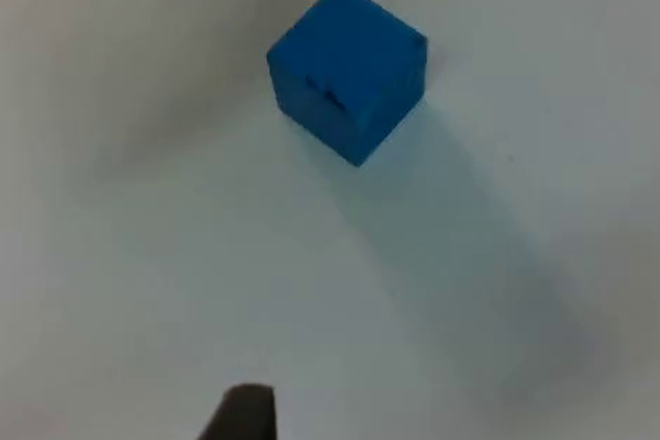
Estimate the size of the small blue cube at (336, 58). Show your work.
Physical size: about 6.4 cm
Endpoints: (297, 23), (402, 117)
Size in pixels = sqrt((402 - 297)^2 + (117 - 23)^2) = 141 px
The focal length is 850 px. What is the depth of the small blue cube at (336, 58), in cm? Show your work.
Distance from the camera = focal length * physical size / size in pixels = 850 * 6.4 / 141 = 38.6 cm
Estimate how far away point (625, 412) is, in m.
0.344
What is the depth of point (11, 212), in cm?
38.8
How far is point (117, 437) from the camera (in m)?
0.347
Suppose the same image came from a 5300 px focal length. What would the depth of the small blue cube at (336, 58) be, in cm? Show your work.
Distance from the camera = focal length * physical size / size in pixels = 5300 * 6.4 / 141 = 240.6 cm
